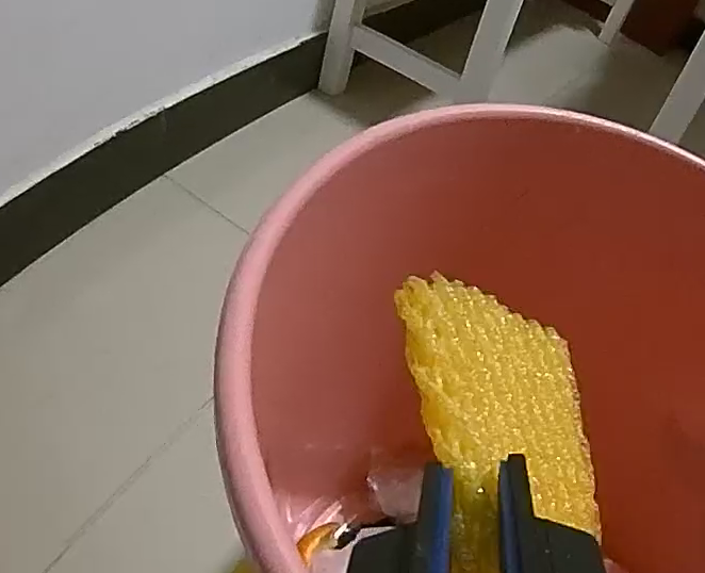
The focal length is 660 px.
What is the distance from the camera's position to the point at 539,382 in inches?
5.80

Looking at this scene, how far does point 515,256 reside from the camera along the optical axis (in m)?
0.25

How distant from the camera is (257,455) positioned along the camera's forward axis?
0.381 feet

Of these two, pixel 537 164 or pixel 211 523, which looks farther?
pixel 211 523

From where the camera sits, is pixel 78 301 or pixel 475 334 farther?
pixel 78 301

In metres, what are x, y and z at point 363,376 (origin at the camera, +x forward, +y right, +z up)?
(0.263, 0.004, -0.036)

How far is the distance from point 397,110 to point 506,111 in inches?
37.36

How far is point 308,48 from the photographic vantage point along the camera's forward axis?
1.03 metres

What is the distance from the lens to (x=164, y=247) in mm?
826

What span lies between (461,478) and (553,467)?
0.03 metres

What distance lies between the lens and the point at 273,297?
0.15m

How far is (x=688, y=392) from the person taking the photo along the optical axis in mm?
244

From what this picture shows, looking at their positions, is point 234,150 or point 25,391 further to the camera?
point 234,150

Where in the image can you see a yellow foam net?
[493, 387]

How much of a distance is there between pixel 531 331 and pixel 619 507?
0.18m

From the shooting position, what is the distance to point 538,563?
0.08 meters

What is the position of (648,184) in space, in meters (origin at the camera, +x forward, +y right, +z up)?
(0.226, 0.109, 0.039)

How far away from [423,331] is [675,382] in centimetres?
16.0

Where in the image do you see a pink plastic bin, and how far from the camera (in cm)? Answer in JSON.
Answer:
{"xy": [365, 269], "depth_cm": 21.0}
